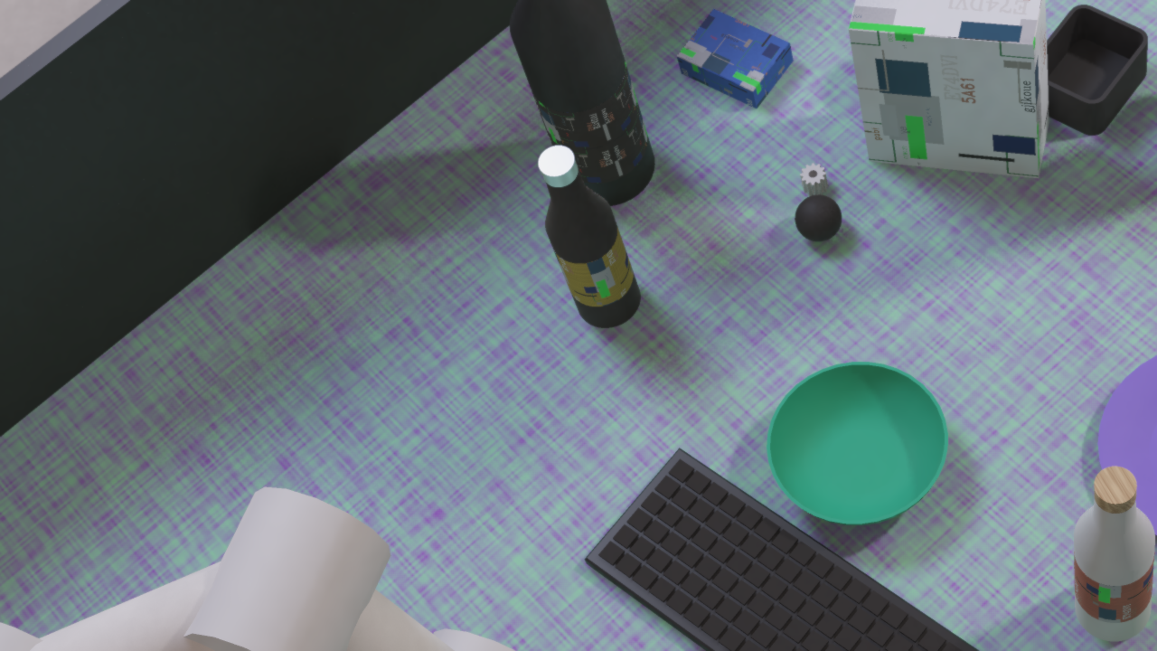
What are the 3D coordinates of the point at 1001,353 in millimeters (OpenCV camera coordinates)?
(369, 25, 1894)

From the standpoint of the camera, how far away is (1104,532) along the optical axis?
1.61 meters

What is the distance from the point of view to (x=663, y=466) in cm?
189.3

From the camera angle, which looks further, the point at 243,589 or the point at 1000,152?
the point at 1000,152

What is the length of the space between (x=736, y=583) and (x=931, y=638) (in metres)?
0.17

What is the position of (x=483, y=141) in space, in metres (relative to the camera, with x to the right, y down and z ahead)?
(-0.093, -0.179, 2.121)

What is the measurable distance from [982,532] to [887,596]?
0.330 ft

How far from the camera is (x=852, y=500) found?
1.85 m

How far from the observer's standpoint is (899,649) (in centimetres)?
176.3

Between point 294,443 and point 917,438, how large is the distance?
1.861 ft

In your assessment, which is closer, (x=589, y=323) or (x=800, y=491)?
(x=800, y=491)

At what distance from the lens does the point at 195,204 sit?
2041mm

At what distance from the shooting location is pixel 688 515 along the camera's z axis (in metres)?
1.86

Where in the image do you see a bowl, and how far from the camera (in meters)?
(857, 443), 1.876 meters

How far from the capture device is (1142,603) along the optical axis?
5.568 ft

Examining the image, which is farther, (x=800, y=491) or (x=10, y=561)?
(x=10, y=561)

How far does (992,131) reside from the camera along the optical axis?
192.7 cm

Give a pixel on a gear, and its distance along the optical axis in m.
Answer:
[813,180], 1.996 m

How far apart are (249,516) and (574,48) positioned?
1.883ft
